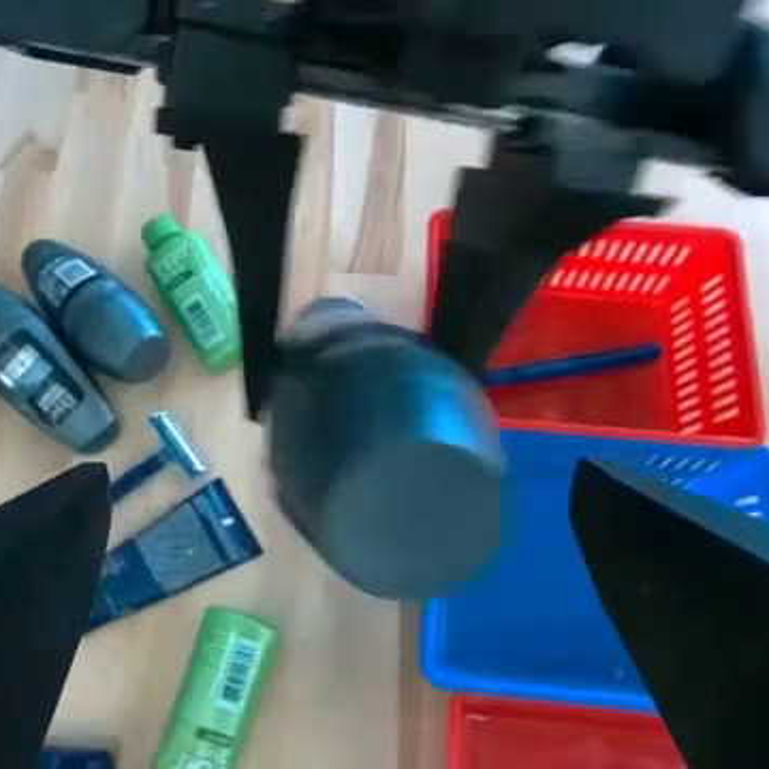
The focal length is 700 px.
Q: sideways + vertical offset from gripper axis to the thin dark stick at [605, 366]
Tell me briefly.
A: You'd move 15.7cm right and 6.6cm down.
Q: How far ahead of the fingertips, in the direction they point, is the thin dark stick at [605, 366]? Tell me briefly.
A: Looks like 25.6cm.
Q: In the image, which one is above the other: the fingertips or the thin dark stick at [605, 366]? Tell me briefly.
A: In the image, the thin dark stick at [605, 366] is above the fingertips.
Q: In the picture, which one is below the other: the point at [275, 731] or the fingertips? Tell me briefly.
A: The point at [275, 731] appears below the fingertips in the picture.
